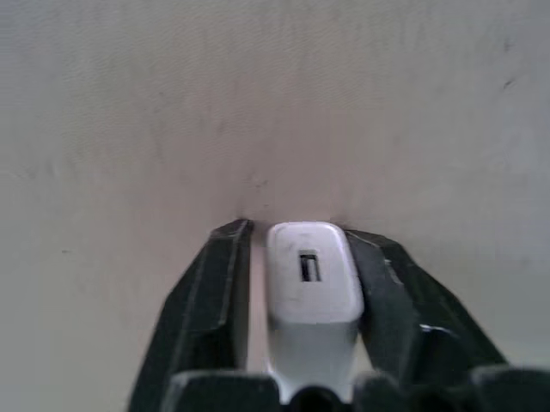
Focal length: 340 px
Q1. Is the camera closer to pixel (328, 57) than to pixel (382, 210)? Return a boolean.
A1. true

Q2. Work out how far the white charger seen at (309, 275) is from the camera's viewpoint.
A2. 3.4 inches

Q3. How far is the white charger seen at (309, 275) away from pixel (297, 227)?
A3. 0.5 inches

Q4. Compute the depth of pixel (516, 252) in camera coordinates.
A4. 4.4 inches

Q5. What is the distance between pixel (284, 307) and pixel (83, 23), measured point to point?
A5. 3.2 inches

